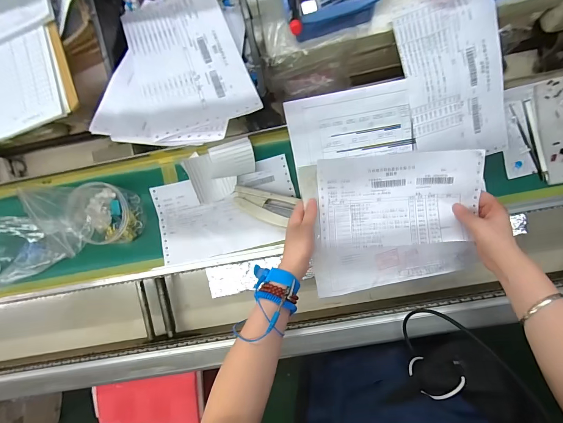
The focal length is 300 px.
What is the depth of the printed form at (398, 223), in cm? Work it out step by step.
Edges: (317, 189), (485, 189)
Actual size ≈ 26.3 cm
Size in pixels = 485 − 317 = 168 px
Distance = focal length × actual size / size in pixels = 300 × 26.3 / 168 = 47.0 cm
